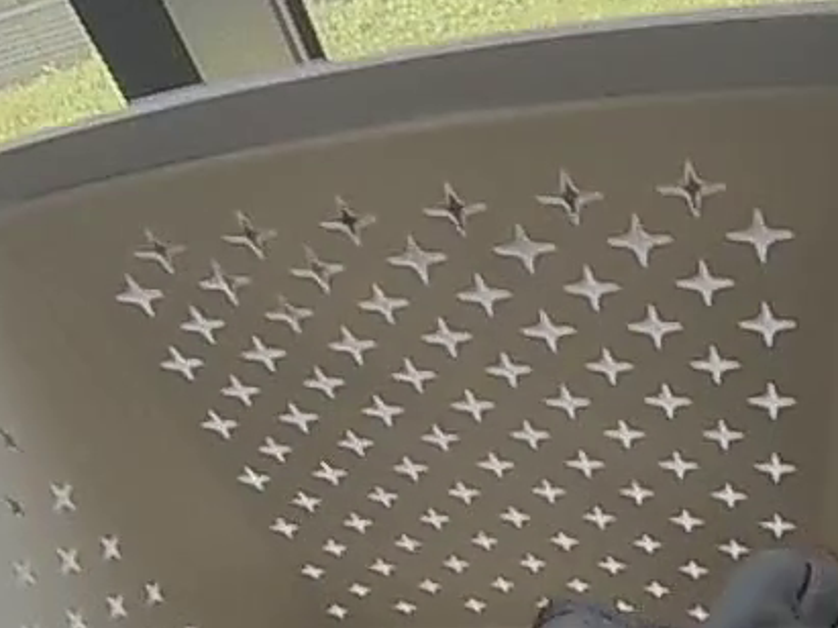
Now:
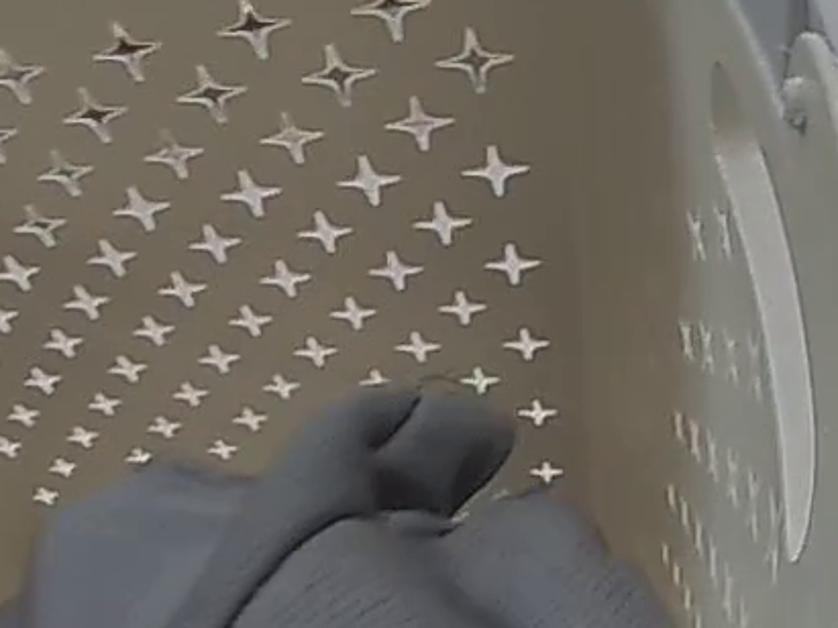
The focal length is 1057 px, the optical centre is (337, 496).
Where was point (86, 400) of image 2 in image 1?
[367, 492]
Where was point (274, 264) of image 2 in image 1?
[559, 389]
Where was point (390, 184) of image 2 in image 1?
[673, 331]
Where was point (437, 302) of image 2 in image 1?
[701, 429]
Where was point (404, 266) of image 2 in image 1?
[676, 397]
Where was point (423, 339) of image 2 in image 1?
[683, 458]
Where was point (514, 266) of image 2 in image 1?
[774, 403]
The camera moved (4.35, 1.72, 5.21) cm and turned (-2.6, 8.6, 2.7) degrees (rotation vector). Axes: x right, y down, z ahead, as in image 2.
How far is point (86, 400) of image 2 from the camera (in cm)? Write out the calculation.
In image 1: (367, 492)
Lens distortion: small
With the camera's turn undone = (367, 492) rotated by (2.6, -8.6, -2.7) degrees = (206, 446)
Shift in x = 206 - 86 = 120 px
Pixels from centre = 206 - 337 = -131 px
Depth = (focal length * move right - pixels from centre * move ahead) / shift = (1057 * 4.35 - (-131) * 5.21) / 120 = (4597.95 - (-682.51)) / 120 = 5280.46 / 120 = 44.0 cm
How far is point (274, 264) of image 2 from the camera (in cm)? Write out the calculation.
In image 1: (559, 389)
Lens distortion: small
With the camera's turn undone = (559, 389) rotated by (2.6, -8.6, -2.7) degrees = (392, 336)
Shift in x = 392 - 274 = 118 px
Pixels from centre = 392 - 337 = 55 px
Depth = (focal length * move right - pixels from centre * move ahead) / shift = (1057 * 4.35 - 55 * 5.21) / 118 = (4597.95 - 286.55) / 118 = 4311.4 / 118 = 36.5 cm
